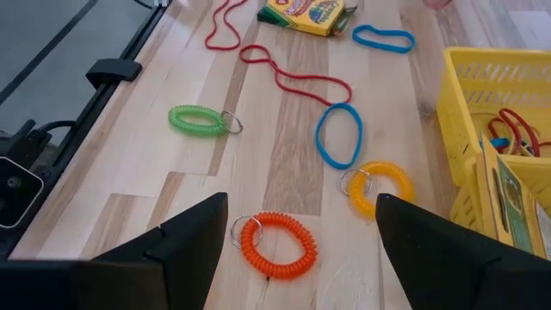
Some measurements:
Prompt: If every pixel's x is replaced by the image width minus x, which side of the orange coil located at 287,271 does the green coil located at 195,111 land on, left or right?
Options: left | right
Response: right

Prompt: Would a block dropped immediately to the image-left of the orange coil located at 287,271 crowd the space between the orange coil located at 287,271 and the yellow coil located at 385,168?
Options: no | yes
Response: no

Prompt: If they were matching objects, which would take up more pixels in this wrist-camera shot, the green coil located at 195,111 or the orange coil located at 287,271?
Options: the orange coil | the green coil
Response: the orange coil

Prompt: To push the green coil located at 195,111 toward the yellow coil located at 385,168, which side of the green coil located at 195,111 does my hand go on, left or right, from the camera's view?
Options: right | left
Response: left

Prompt: If a lamp at the camera lit two equally pale objects, which would get less light, the green coil located at 195,111 or the orange coil located at 287,271?
Options: the green coil | the orange coil
Response: the green coil

Prompt: Sliding a ruler held flat across the picture from its bottom edge upward, which of the orange coil located at 287,271 or the green coil located at 195,111 does the ruler reach first?
Options: the orange coil | the green coil
Response: the orange coil

